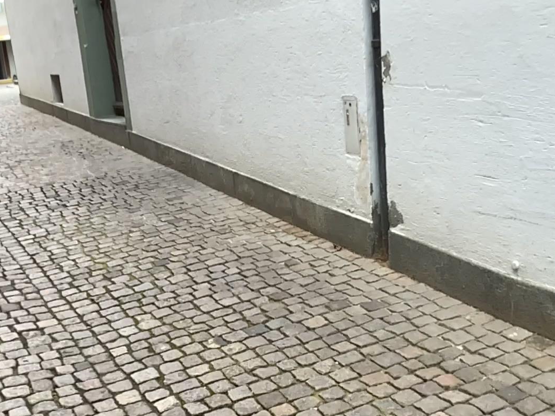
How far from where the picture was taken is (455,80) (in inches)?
137

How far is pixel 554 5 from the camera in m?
2.95

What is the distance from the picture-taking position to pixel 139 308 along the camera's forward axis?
3935 mm

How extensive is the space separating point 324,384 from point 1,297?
200 centimetres

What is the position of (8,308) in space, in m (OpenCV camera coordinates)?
(-1.33, 0.50, 4.04)

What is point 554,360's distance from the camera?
301 centimetres

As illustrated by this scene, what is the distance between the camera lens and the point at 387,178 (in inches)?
160

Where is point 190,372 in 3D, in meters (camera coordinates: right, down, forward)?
(-0.34, 0.64, 3.22)

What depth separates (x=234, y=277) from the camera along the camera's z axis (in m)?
4.23

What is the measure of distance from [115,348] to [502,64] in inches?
75.5

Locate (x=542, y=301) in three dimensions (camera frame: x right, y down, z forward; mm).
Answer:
(994, 353, 3203)

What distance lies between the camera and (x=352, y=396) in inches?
115

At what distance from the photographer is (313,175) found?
4.77 m

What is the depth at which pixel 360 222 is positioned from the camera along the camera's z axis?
14.3ft
